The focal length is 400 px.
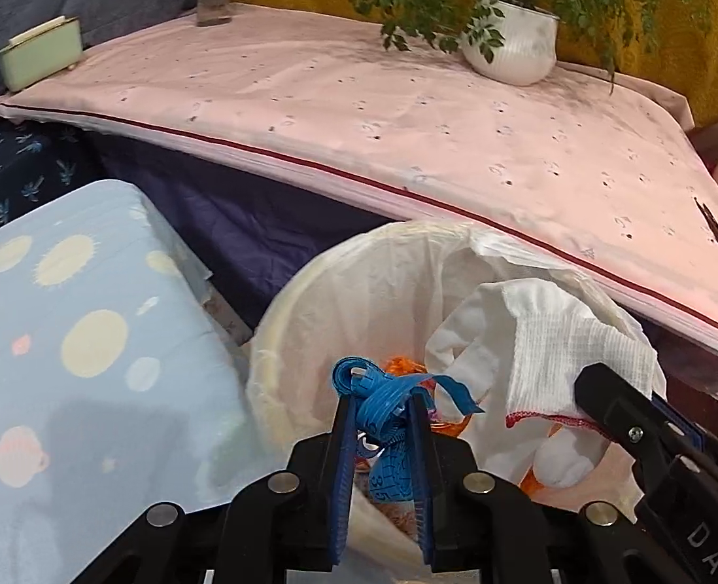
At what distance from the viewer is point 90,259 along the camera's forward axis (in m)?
0.28

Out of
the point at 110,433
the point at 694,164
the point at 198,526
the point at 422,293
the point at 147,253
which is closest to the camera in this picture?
the point at 198,526

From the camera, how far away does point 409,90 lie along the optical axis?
18.55 inches

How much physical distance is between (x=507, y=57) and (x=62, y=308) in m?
0.64

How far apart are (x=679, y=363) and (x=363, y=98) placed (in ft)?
1.64

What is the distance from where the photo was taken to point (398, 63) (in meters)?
0.56

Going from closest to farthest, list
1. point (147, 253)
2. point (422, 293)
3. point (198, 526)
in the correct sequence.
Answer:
1. point (198, 526)
2. point (147, 253)
3. point (422, 293)

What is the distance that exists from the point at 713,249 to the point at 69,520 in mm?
593

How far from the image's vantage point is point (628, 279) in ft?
0.87

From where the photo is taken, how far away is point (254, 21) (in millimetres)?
817

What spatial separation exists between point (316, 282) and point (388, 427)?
15.6 centimetres

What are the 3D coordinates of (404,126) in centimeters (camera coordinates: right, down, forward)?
(4.5, -16.9, 38.5)

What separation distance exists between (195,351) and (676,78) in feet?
3.09

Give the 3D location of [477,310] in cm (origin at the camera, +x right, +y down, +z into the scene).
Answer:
(5.7, 0.9, 18.7)

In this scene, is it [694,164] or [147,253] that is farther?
[694,164]

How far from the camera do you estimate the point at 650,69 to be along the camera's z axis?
1.901ft

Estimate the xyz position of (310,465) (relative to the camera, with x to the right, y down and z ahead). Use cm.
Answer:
(-1.2, 4.0, 8.7)

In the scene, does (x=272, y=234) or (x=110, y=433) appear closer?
(x=110, y=433)

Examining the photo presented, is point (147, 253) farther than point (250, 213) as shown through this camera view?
No

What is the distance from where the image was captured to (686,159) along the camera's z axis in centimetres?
47.3

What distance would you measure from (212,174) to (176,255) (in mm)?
312

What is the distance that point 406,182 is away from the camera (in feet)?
1.03

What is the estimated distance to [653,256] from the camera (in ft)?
0.90
